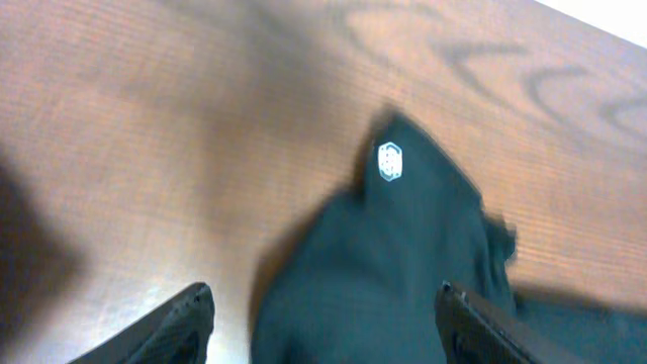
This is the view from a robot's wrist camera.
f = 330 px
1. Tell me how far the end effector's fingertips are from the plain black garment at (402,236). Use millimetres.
158
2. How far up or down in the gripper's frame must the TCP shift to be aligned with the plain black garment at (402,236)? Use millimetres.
down: 70
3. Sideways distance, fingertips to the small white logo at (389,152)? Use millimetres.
right: 48
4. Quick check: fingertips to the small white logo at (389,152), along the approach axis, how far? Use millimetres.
162
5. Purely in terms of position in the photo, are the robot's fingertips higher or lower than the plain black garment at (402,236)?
lower
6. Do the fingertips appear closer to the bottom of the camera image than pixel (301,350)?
no
